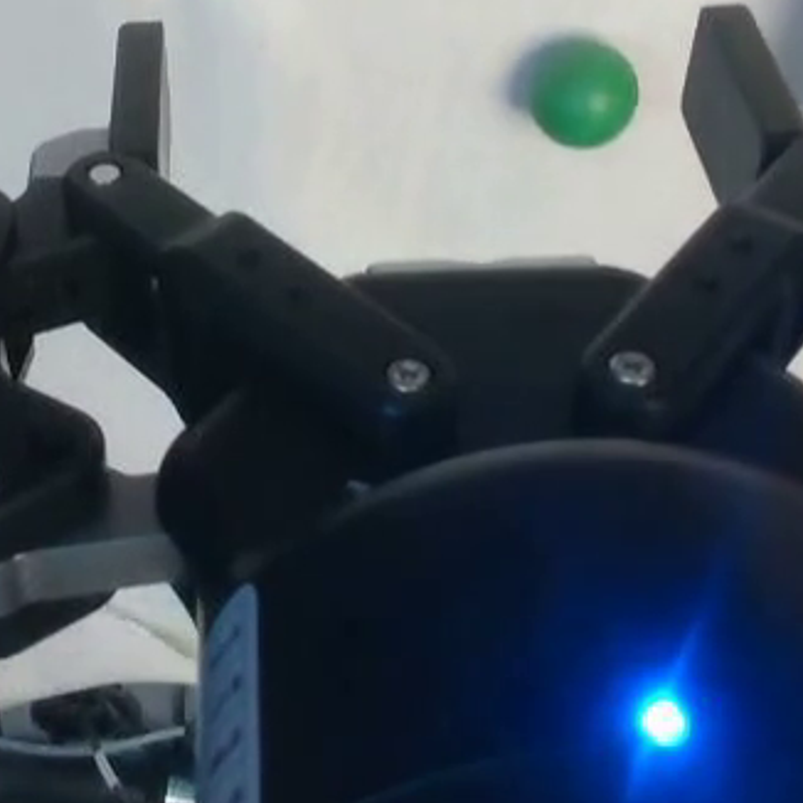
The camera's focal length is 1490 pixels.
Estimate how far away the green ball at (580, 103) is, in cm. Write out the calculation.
Actual size ≈ 4.2 cm
Edge pixels: (567, 143), (601, 43)
Apparent size = √((601 − 567)² + (143 − 43)²) = 106 px
Depth = focal length × actual size ÷ apparent size = 1490 × 4.2 ÷ 106 = 59.0 cm
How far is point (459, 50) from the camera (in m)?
0.62
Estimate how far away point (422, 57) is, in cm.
62.3
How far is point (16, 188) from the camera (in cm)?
66.2
